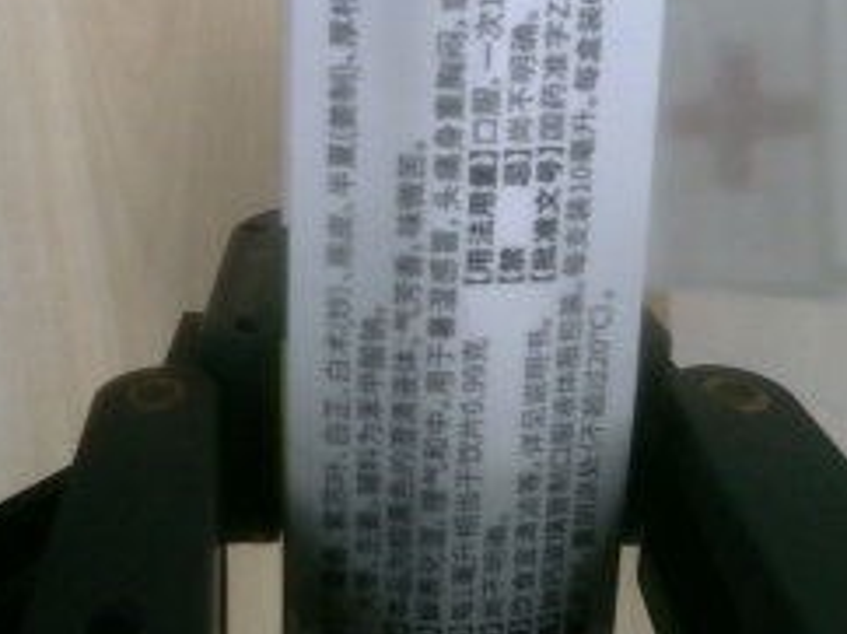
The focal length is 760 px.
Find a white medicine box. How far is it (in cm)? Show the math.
Pixel: (470, 148)
Edges: (284, 214), (648, 218)
Size in pixels = √((648 − 284)² + (218 − 214)²) = 364 px
Actual size ≈ 3.2 cm
Depth = focal length × actual size ÷ size in pixels = 760 × 3.2 ÷ 364 = 6.7 cm
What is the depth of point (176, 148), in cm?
21.5
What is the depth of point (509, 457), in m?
0.069
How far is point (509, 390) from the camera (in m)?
0.068
